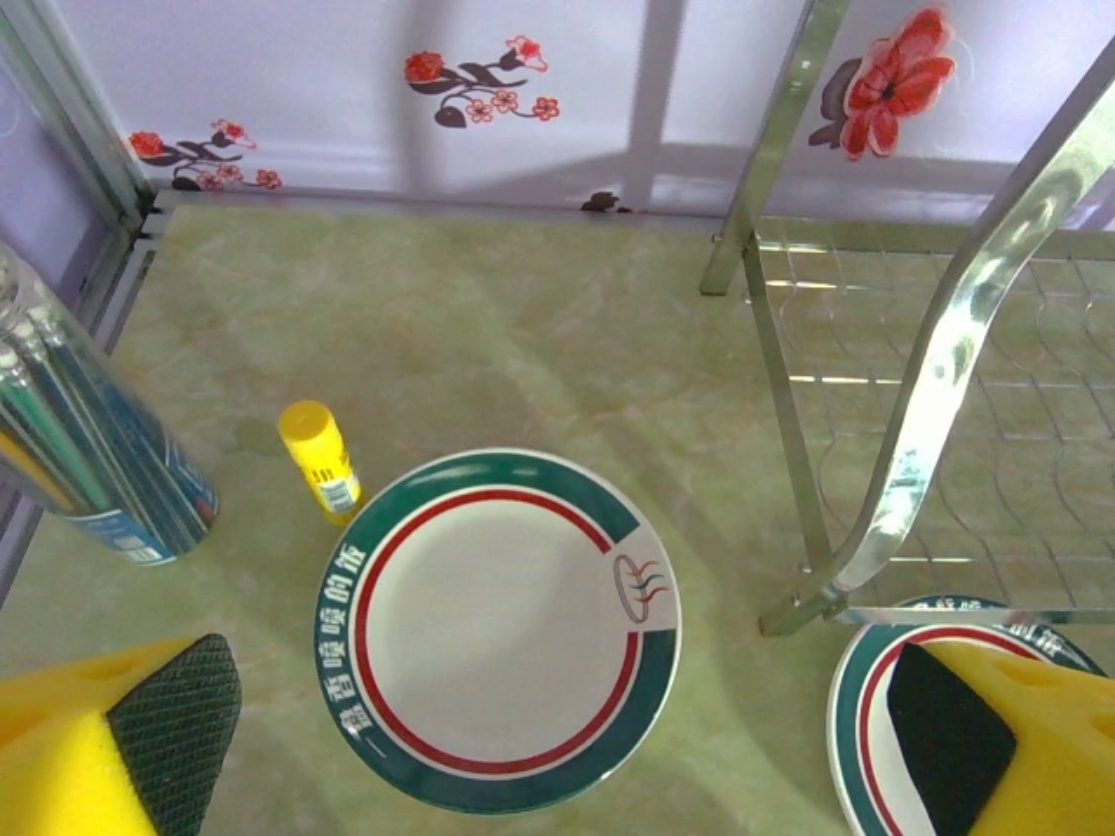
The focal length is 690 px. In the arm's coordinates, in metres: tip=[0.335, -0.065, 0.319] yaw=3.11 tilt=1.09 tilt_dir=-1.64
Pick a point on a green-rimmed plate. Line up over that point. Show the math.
Green-rimmed plate: at (497, 626)
Where the gripper would land: (521, 797)
Error right in the picture ≈ -0.017 m
Error up in the picture ≈ 0.087 m
Picture right, in the arm's axes = (cos(yaw), sin(yaw)) = (cos(3.11), sin(3.11)) = (-1.000, 0.032)
Picture up, in the arm's axes = (-sin(yaw), cos(yaw)) = (-0.032, -1.000)
Move = error right × picture right + error up × picture up = -0.017 × (-1.000, 0.032) + 0.087 × (-0.032, -1.000) = (0.014, -0.088) m
Target = tip + move = (0.335, -0.065) + (0.014, -0.088) = (0.349, -0.153) m
Length of the move = √(0.014² + (-0.088)²) = 0.089 m
Lined up before moving (within 0.02 m)? 0.089 ≥ 0.02, so no
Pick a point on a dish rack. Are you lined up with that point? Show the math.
Dish rack: at (943, 373)
Where the gripper would land: (521, 797)
Error right in the picture ≈ 0.144 m
Error up in the picture ≈ 0.124 m
Picture right, in the arm's axes = (cos(yaw), sin(yaw)) = (cos(3.11), sin(3.11)) = (-1.000, 0.032)
Picture up, in the arm's axes = (-sin(yaw), cos(yaw)) = (-0.032, -1.000)
Move = error right × picture right + error up × picture up = 0.144 × (-1.000, 0.032) + 0.124 × (-0.032, -1.000) = (-0.148, -0.119) m
Target = tip + move = (0.335, -0.065) + (-0.148, -0.119) = (0.187, -0.184) m
Length of the move = √((-0.148)² + (-0.119)²) = 0.190 m
Lined up (within 0.02 m)? 0.190 ≥ 0.02, so no
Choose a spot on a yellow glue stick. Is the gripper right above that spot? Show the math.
Yellow glue stick: at (307, 427)
Where the gripper would land: (521, 797)
Error right in the picture ≈ -0.114 m
Error up in the picture ≈ 0.151 m
Picture right, in the arm's axes = (cos(yaw), sin(yaw)) = (cos(3.11), sin(3.11)) = (-1.000, 0.032)
Picture up, in the arm's axes = (-sin(yaw), cos(yaw)) = (-0.032, -1.000)
Move = error right × picture right + error up × picture up = -0.114 × (-1.000, 0.032) + 0.151 × (-0.032, -1.000) = (0.109, -0.155) m
Target = tip + move = (0.335, -0.065) + (0.109, -0.155) = (0.444, -0.220) m
Length of the move = √(0.109² + (-0.155)²) = 0.189 m
Lined up (within 0.02 m)? 0.189 ≥ 0.02, so no
